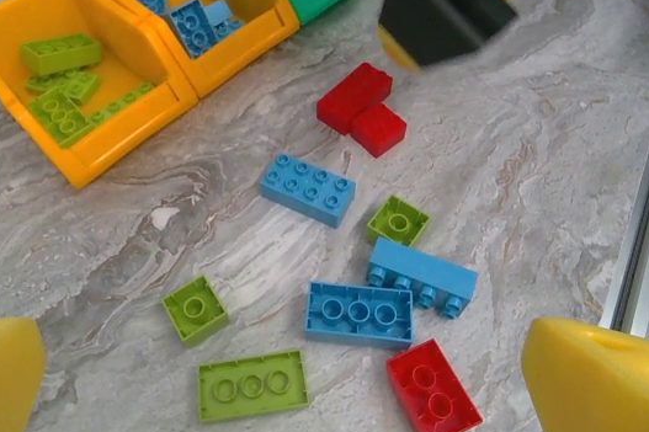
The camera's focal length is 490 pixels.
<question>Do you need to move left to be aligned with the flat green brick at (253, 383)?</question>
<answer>yes</answer>
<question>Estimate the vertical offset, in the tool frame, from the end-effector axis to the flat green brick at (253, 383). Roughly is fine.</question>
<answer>down 0.17 m</answer>
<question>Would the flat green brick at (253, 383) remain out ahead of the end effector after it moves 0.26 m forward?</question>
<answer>no</answer>
